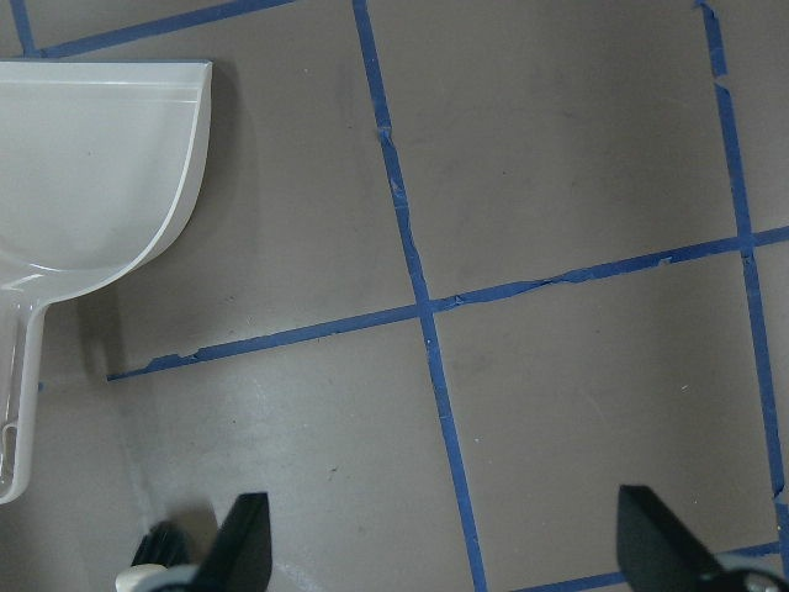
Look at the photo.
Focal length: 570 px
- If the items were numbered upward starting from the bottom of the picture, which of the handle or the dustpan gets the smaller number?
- The handle.
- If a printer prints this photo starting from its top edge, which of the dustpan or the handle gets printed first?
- The dustpan.
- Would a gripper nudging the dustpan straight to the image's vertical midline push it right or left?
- Right.
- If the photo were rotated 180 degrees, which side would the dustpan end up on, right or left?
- Right.
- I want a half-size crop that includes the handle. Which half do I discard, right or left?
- Right.
